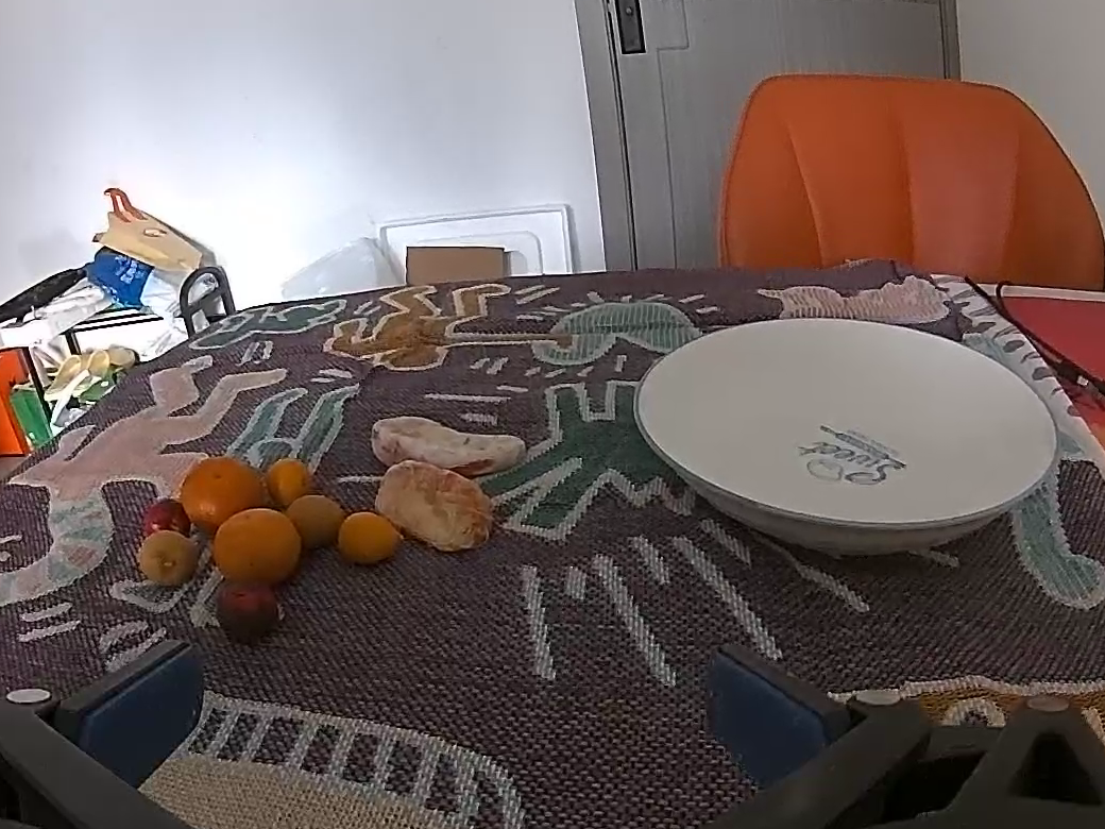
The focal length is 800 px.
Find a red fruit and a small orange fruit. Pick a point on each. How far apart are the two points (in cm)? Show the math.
Red fruit: pixel (163, 517), depth ≈ 38.1 cm
Small orange fruit: pixel (257, 545), depth ≈ 33.4 cm
Offset across the image ≈ 6.2 cm
Depth offset = 38.1 − 33.4 = 4.7 cm
Distance = √(offset across the image² + depth offset²) = √(6.2² + 4.7²) = 7.8 cm
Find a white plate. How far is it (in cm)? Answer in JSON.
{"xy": [836, 435], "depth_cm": 36.9}
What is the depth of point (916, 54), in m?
1.39
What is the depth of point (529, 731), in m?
0.25
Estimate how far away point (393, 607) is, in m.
0.32
